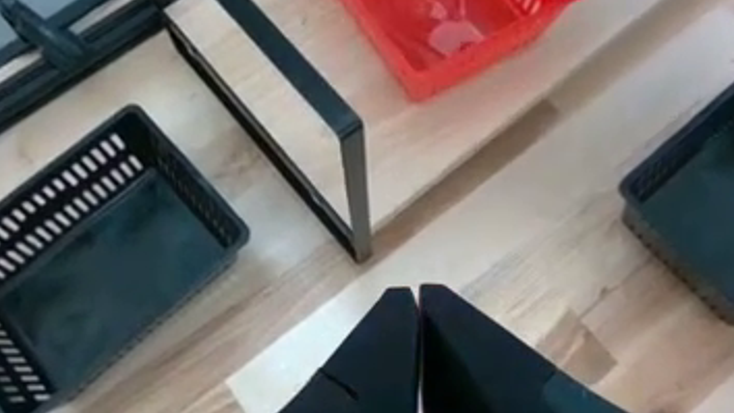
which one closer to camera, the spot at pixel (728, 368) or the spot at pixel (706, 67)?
the spot at pixel (728, 368)
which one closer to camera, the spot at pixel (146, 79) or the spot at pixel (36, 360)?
the spot at pixel (36, 360)
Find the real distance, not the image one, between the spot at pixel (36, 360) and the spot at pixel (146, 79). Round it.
19cm
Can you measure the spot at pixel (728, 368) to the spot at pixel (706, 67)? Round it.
20cm
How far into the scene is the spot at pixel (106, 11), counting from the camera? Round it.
46cm
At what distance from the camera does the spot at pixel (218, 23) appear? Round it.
42cm
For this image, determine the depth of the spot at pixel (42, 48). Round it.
44cm
